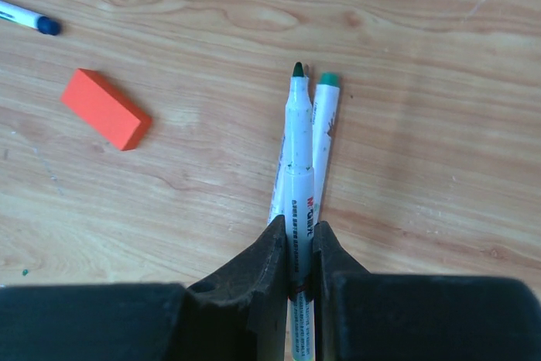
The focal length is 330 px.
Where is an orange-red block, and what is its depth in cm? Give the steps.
Location: (92, 97)
Endpoints: (71, 80), (140, 138)
Size in pixels = √((140 - 71)² + (138 - 80)²) = 90 px
Physical size ≈ 5.2 cm
Distance from the camera = focal length · physical size / size in pixels = 330 · 5.2 / 90 = 19.1 cm
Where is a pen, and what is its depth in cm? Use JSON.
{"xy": [299, 172], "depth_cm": 10.7}
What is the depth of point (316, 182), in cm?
19.6
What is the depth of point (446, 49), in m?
0.182
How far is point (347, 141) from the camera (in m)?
0.198
